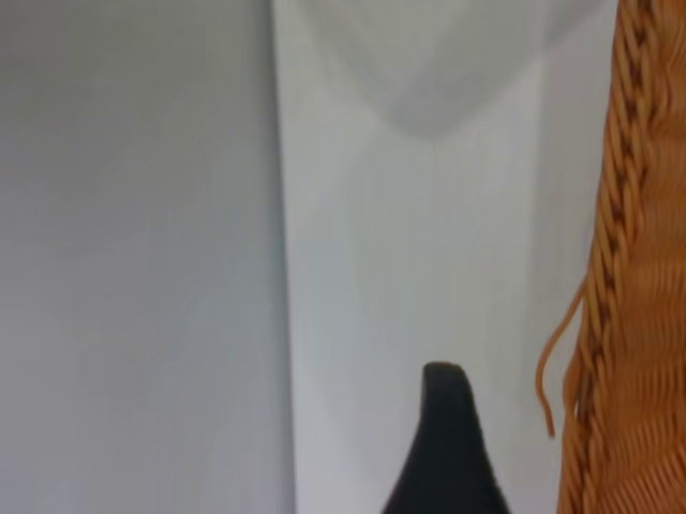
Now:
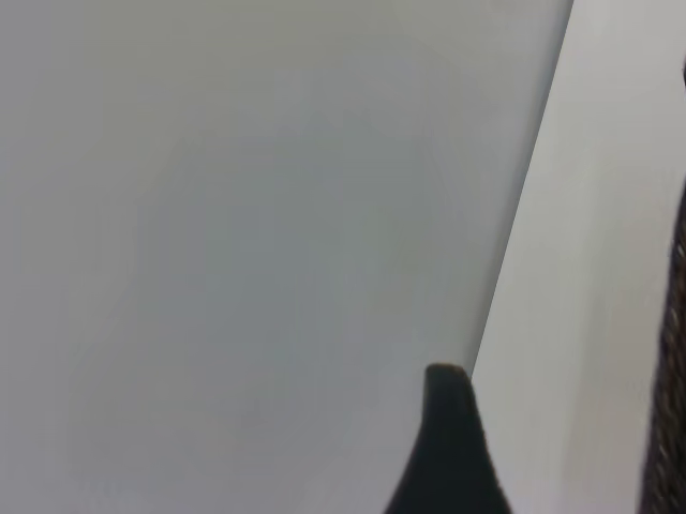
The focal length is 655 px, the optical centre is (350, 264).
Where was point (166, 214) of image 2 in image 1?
out of view
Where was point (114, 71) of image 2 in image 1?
out of view
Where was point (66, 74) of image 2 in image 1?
out of view
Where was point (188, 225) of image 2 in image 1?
out of view
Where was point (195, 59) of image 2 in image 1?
out of view
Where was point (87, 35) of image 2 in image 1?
out of view
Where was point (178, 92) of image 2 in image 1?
out of view
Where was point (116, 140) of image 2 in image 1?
out of view
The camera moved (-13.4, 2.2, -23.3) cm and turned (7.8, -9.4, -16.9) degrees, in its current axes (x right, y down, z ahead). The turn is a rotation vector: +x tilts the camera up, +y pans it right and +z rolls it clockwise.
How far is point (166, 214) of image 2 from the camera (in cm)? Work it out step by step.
In image 1: out of view, so can't triangulate
Depth ≈ 38.3 cm
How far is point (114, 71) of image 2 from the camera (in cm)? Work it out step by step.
In image 1: out of view, so can't triangulate
Depth ≈ 35.9 cm
